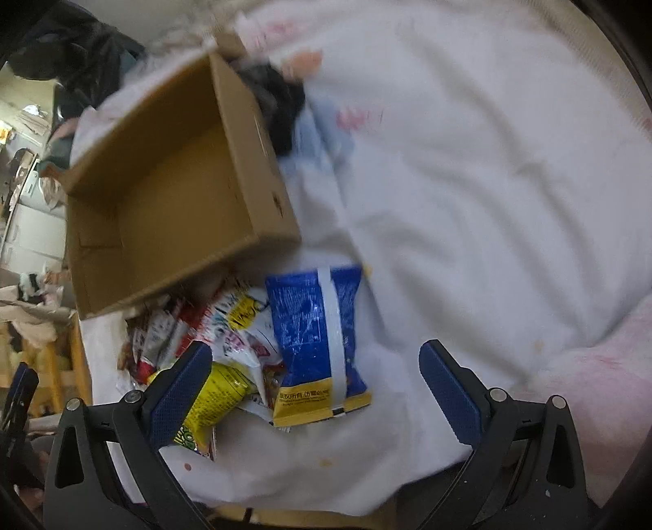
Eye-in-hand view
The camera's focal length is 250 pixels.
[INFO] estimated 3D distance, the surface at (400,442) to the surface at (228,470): 7.2 in
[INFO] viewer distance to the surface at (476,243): 6.6 in
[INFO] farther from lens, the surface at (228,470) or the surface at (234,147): the surface at (228,470)
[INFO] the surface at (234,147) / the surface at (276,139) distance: 4.5 in
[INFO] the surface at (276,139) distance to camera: 9.4 in
